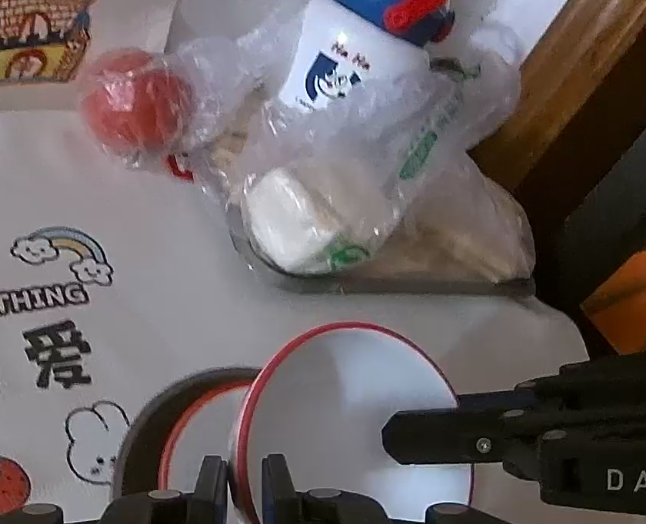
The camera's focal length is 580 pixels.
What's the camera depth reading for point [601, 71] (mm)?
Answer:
495
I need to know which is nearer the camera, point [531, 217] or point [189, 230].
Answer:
point [189, 230]
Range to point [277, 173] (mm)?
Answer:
332
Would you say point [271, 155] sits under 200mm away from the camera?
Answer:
no
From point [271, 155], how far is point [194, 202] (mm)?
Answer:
67
